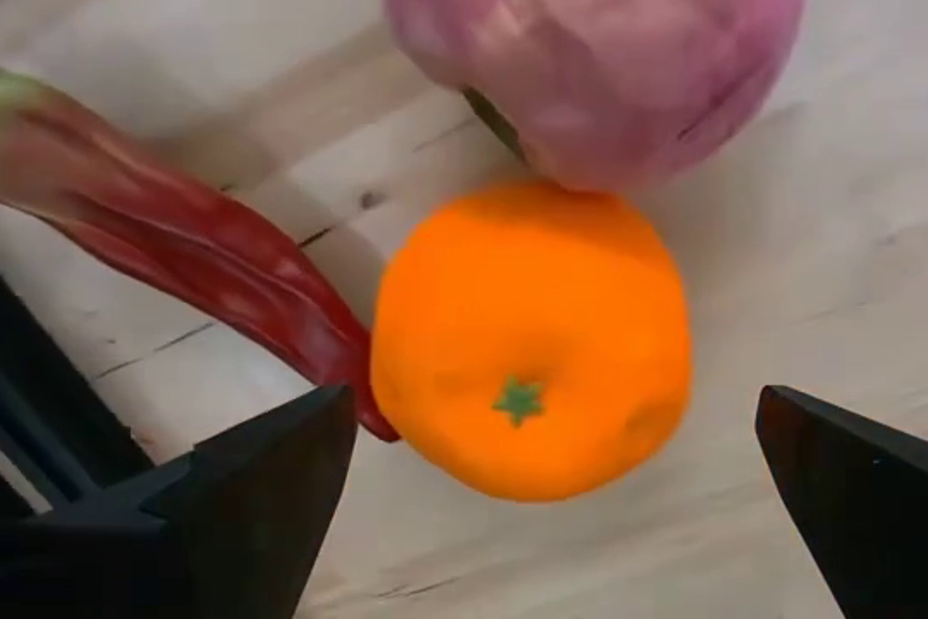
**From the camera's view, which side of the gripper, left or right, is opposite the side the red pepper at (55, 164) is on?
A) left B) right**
B

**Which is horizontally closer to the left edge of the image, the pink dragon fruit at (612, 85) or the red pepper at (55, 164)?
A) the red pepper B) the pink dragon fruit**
A

